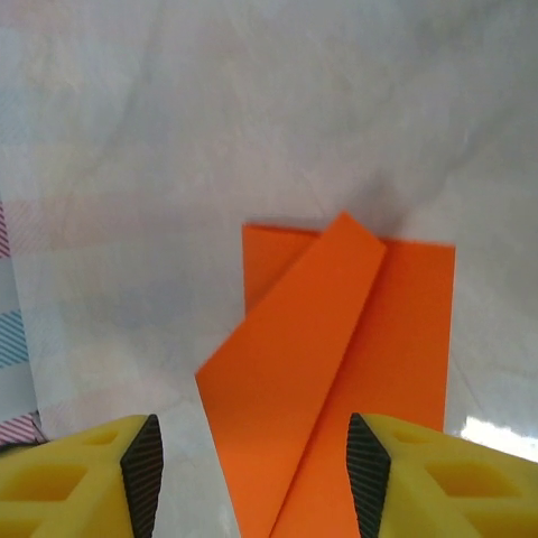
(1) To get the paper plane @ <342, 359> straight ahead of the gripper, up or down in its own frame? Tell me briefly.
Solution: Move down.
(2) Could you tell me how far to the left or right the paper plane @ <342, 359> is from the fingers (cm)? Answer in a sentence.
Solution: The lateral shift required before the jaws line up with the paper plane @ <342, 359> is 3 centimeters to the right.
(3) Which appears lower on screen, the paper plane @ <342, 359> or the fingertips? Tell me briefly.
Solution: The fingertips are lower in the photo.
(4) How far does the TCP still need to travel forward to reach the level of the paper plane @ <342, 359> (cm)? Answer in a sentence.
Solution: The axial distance from the jaws to the paper plane @ <342, 359> is 7 centimeters.
